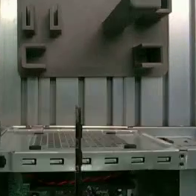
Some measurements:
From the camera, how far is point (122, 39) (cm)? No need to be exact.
roughly 41 cm
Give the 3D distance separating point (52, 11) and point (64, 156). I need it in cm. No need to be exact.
roughly 21 cm
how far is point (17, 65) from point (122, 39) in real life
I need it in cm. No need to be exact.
roughly 15 cm
